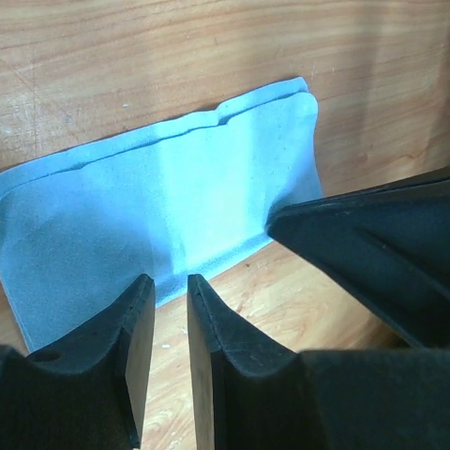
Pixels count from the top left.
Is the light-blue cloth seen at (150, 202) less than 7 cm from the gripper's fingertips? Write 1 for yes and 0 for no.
1
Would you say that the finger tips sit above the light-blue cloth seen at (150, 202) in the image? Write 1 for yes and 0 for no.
0
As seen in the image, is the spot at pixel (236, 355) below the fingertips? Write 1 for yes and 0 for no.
1
